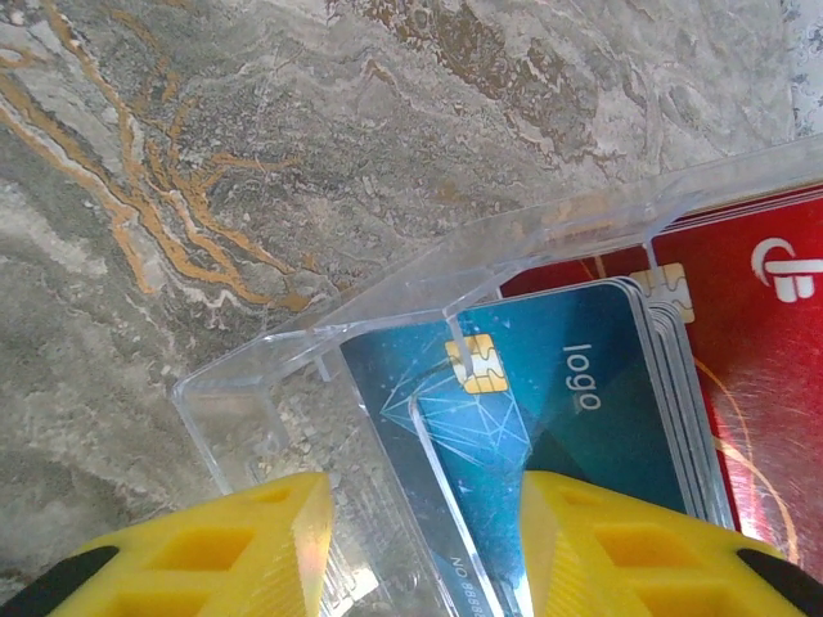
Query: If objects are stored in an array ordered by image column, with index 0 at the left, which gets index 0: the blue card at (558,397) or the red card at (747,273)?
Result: the blue card
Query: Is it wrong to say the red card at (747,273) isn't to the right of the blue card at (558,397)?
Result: yes
